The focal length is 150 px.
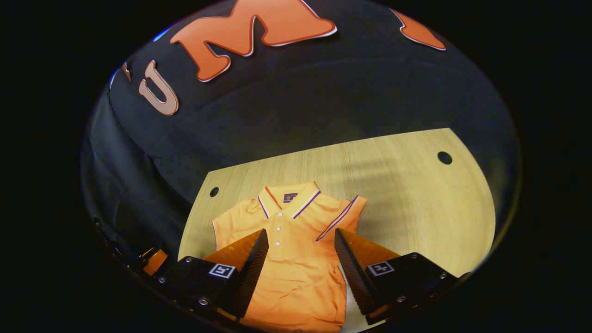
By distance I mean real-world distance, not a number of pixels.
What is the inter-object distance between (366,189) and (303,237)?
19.5cm

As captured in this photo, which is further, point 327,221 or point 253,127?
point 253,127

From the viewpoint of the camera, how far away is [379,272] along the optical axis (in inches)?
2.15

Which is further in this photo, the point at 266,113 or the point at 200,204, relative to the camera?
the point at 200,204

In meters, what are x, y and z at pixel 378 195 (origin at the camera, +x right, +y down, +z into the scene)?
(0.189, 0.065, 0.302)

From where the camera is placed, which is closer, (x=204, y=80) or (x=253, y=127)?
(x=204, y=80)

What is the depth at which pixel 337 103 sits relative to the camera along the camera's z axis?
1.107 feet

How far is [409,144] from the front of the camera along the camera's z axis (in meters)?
0.357

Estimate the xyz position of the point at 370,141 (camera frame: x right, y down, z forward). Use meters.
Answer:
(0.238, -0.107, 0.426)

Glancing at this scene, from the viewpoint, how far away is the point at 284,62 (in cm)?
24.5

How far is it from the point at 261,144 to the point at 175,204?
682mm

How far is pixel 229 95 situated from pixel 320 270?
521 millimetres

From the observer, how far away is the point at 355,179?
35.8 centimetres

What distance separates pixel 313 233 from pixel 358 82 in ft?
1.336

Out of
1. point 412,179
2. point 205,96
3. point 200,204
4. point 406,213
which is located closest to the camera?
point 406,213

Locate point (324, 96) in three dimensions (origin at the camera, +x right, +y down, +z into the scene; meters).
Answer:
(0.070, -0.210, 0.324)

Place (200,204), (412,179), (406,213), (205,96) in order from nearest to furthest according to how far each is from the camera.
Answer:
(406,213)
(412,179)
(205,96)
(200,204)

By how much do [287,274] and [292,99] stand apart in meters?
0.463

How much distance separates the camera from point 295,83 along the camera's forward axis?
297 mm

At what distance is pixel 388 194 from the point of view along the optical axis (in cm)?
29.3

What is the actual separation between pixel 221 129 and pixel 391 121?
1.806 ft

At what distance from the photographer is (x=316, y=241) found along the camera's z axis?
0.280 metres

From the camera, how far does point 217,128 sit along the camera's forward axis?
439 millimetres
